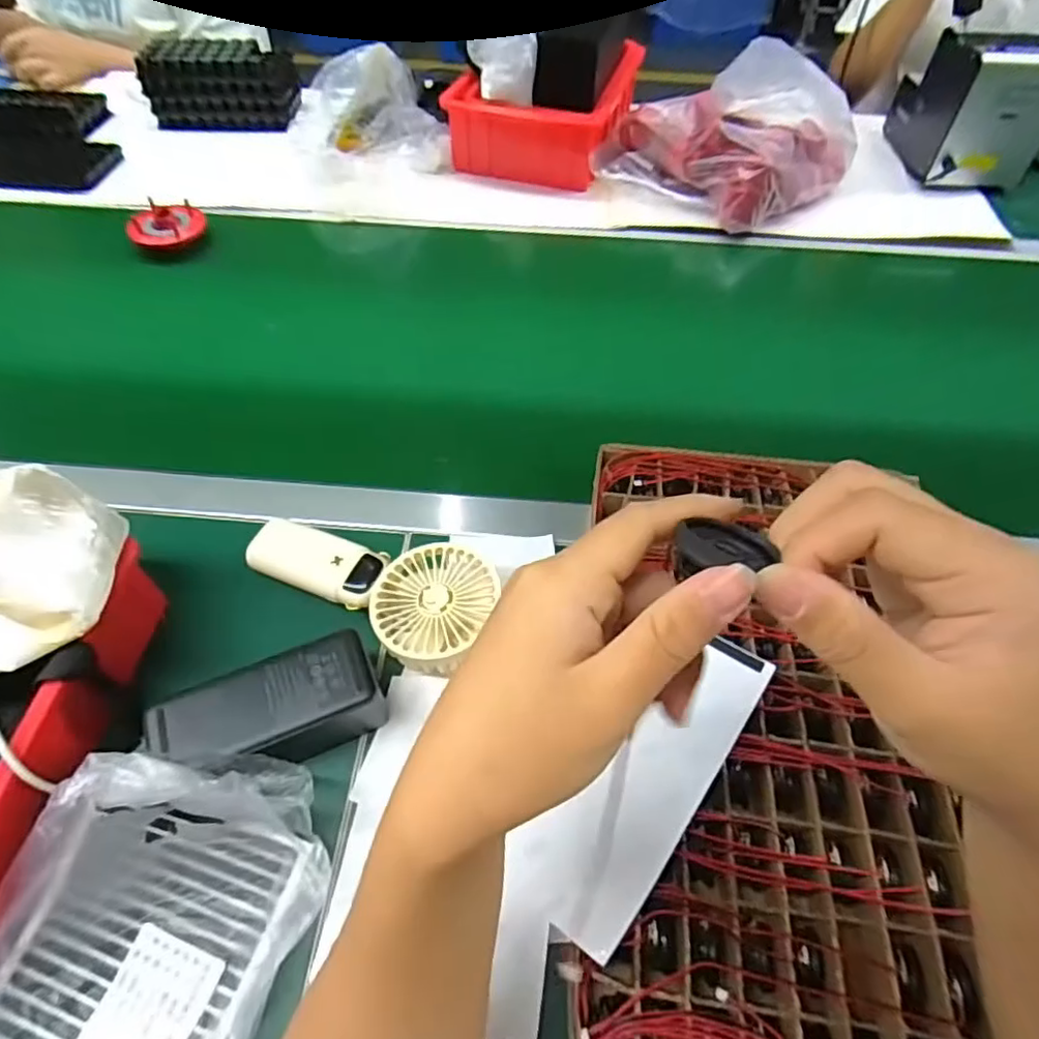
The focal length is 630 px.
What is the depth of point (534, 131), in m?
0.810
